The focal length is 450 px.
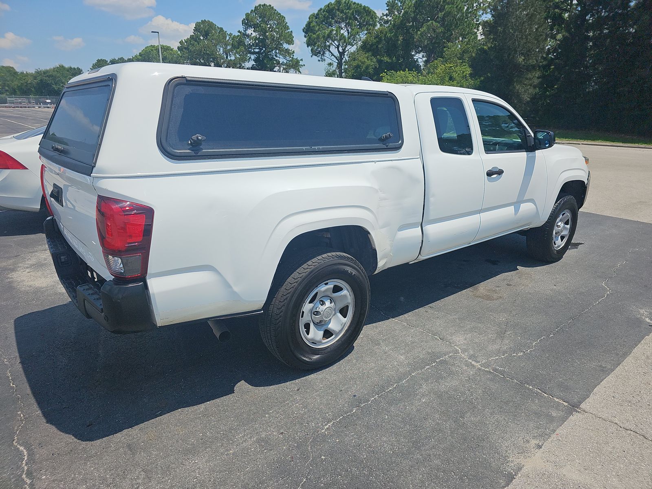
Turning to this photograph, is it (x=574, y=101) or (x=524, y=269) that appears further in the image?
(x=574, y=101)

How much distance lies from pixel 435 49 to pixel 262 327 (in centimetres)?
5608

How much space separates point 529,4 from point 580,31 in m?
4.07

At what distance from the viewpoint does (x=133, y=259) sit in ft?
7.91

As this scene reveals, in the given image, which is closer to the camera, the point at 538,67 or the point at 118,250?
the point at 118,250

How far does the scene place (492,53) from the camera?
32.4 meters

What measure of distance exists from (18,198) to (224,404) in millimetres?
5073

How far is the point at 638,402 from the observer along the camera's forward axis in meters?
2.94

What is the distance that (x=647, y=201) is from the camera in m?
9.23

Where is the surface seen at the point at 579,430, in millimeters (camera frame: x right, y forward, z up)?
(1518, 2678, -1113)

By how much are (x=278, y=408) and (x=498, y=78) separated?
35.2m

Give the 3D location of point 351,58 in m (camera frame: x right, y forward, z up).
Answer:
(4.13, 71.38, 29.66)

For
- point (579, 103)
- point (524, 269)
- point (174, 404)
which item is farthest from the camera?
point (579, 103)

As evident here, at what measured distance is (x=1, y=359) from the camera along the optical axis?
11.1ft

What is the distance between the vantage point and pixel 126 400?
292cm

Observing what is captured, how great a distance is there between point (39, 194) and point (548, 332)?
21.3ft

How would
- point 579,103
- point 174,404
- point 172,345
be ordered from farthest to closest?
point 579,103, point 172,345, point 174,404

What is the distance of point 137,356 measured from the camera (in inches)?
135

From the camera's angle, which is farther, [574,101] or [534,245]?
[574,101]

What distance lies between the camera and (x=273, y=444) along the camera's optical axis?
2.56m

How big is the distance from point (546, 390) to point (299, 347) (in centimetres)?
171

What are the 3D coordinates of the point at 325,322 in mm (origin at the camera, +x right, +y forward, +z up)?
(-4, 3271, -572)

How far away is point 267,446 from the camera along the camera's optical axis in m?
2.54
